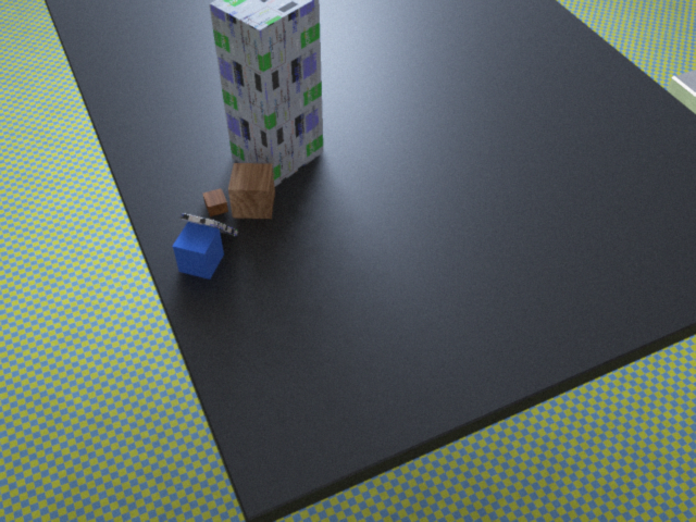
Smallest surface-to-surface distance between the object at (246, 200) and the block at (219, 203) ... 0.7 centimeters
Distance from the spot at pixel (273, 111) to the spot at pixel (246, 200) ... 11.5 centimeters
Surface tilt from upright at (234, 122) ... 0°
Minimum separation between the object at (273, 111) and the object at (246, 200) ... 0.9 centimeters
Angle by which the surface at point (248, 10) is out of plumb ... 90°
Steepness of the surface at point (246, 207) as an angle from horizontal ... 90°
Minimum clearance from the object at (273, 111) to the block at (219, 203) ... 5.9 centimeters
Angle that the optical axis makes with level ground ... 49°
